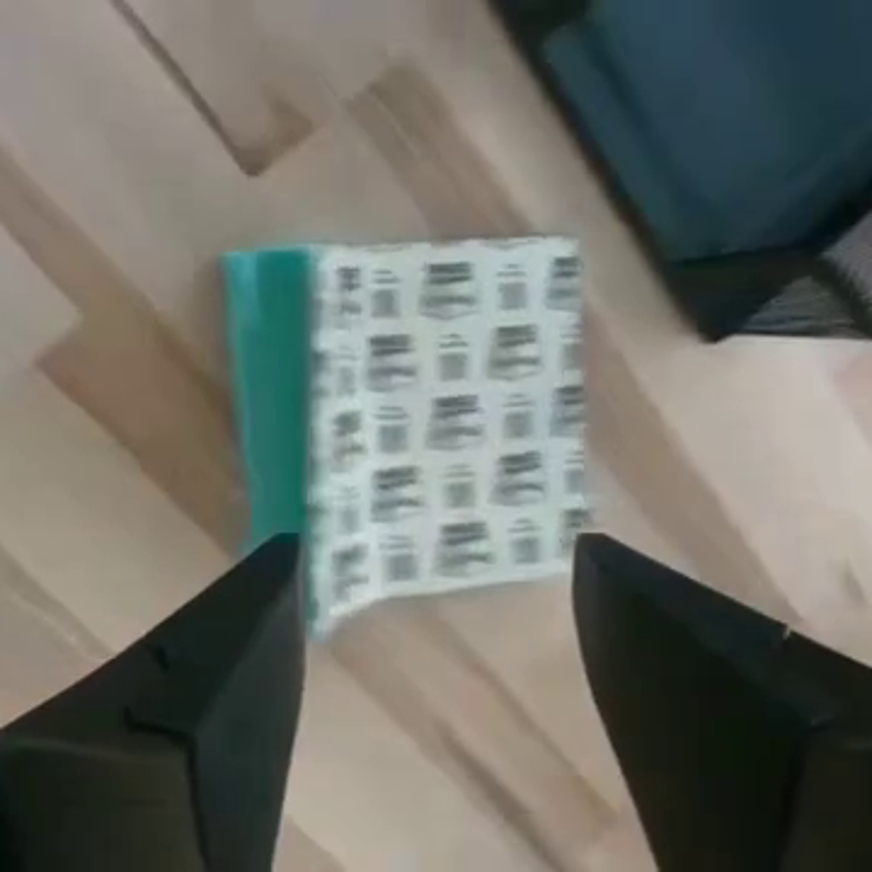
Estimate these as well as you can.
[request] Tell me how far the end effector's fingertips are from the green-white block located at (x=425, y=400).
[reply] 0.076 m.
